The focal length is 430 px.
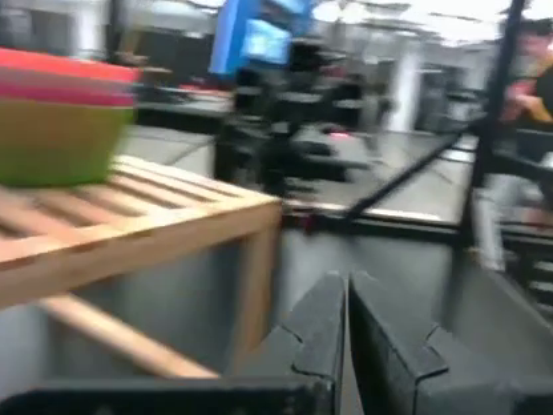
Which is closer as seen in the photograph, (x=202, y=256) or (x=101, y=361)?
(x=101, y=361)

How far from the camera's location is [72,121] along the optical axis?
236 millimetres

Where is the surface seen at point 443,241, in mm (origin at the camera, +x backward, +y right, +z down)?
(-785, 313, 64)

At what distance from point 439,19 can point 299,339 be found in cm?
378.2

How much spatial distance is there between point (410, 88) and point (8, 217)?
337.6cm

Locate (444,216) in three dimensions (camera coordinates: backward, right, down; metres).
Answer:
(-0.827, 0.332, 0.017)

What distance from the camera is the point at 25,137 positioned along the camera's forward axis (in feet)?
0.741

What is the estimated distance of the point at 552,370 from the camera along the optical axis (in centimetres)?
40.3

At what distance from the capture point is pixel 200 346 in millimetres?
398

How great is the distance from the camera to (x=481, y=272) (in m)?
0.641

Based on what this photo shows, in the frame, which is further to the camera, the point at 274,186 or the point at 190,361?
the point at 274,186

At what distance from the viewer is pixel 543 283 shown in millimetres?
814

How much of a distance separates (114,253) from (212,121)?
3.463 ft

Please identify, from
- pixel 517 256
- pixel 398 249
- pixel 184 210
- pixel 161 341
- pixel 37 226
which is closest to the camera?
pixel 37 226

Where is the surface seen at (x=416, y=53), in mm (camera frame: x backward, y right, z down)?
(-3246, 1080, -1179)

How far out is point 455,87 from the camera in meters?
3.198

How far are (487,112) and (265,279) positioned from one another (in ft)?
1.924

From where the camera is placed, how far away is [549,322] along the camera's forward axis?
503 mm

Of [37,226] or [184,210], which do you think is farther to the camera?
[184,210]

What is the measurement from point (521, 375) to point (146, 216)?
0.381 meters

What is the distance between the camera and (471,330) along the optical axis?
465 mm

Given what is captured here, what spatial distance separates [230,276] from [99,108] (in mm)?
329

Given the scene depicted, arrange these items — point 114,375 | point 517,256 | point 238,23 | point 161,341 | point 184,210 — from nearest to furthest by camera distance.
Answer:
point 184,210
point 114,375
point 161,341
point 517,256
point 238,23
